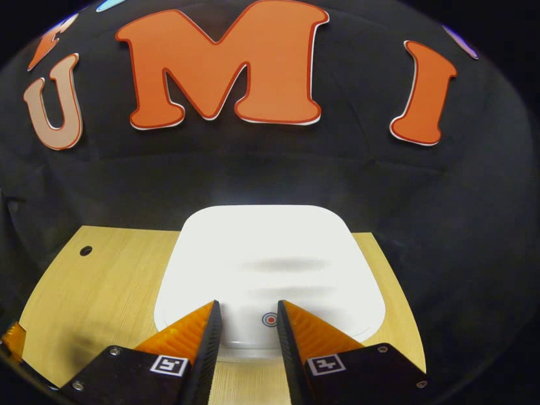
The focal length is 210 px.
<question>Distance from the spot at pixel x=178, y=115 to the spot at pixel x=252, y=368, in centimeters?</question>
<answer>Approximately 57.6 cm.</answer>
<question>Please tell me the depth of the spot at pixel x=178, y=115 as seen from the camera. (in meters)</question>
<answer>Approximately 0.320 m.</answer>
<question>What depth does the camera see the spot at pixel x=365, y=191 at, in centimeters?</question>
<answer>Approximately 47.6 cm.</answer>
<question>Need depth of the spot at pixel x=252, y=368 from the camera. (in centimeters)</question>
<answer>Approximately 28.6 cm.</answer>
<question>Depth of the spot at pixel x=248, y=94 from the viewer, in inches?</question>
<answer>Approximately 11.9 in.</answer>
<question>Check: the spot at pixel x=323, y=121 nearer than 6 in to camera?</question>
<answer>No.</answer>
